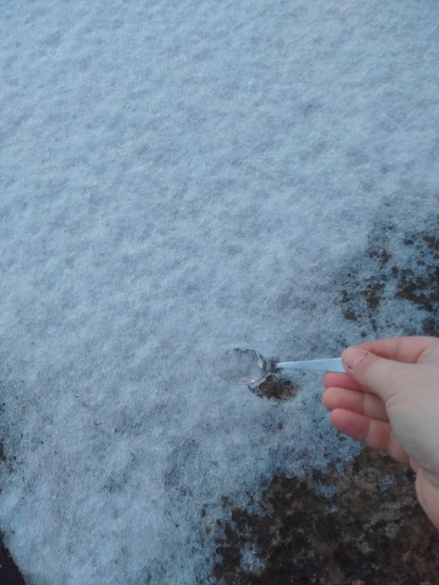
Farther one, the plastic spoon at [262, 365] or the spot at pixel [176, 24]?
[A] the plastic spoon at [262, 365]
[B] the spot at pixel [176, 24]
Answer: [B]
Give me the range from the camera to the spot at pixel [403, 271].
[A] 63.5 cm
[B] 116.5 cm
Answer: [A]
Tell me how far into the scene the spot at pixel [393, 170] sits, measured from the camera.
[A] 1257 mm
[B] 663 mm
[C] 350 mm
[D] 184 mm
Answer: [B]
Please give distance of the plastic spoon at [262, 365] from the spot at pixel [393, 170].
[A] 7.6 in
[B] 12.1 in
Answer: [A]
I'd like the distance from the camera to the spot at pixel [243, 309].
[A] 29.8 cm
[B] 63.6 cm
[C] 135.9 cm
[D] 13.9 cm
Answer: [B]
